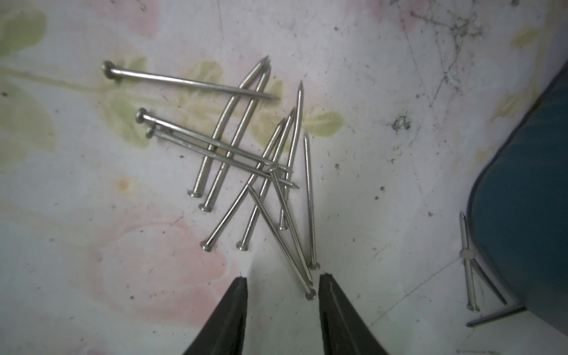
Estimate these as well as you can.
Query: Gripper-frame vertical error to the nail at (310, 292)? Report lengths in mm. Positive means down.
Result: 28
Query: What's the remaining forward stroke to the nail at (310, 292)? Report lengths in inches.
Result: 0.6
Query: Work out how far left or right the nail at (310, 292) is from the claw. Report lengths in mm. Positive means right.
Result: 17
